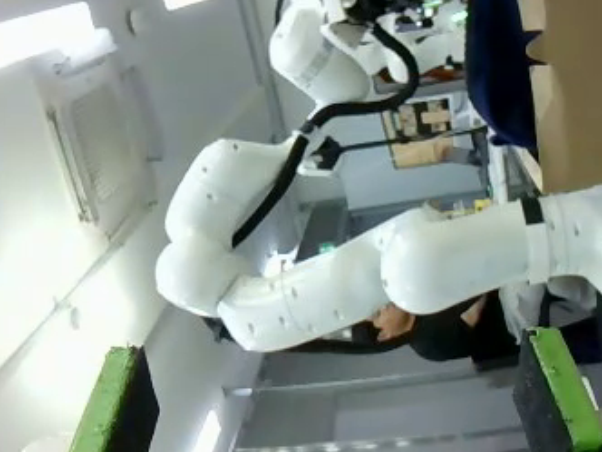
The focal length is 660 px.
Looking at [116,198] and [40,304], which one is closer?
[40,304]

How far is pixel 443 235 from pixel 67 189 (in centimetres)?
227.5

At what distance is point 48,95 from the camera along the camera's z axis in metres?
2.608

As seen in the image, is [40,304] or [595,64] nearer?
[595,64]

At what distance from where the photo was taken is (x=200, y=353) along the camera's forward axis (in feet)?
13.164

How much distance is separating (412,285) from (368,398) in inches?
157.29

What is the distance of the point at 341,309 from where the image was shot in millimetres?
892

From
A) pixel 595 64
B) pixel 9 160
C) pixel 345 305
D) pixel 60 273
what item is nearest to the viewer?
pixel 595 64

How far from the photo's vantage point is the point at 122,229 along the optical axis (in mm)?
3176

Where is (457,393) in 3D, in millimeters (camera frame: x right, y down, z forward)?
(1108, 1190, 4495)

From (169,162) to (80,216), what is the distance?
3.574 ft

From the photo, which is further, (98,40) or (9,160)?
(98,40)

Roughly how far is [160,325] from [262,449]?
53.43 inches

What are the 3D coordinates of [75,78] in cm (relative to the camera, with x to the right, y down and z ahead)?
(-103.1, -66.1, 283.3)

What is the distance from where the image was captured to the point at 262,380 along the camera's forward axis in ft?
16.006

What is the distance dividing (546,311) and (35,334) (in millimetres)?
2379

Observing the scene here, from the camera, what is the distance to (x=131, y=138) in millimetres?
3328

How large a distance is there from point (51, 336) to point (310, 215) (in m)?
2.840

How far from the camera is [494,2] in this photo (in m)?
0.530

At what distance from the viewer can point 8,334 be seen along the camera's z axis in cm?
226.1

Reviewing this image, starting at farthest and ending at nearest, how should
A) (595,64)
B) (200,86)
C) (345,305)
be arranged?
(200,86) → (345,305) → (595,64)

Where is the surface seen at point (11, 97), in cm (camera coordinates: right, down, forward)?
(-114.1, -49.6, 239.3)

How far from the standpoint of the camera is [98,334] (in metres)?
2.891
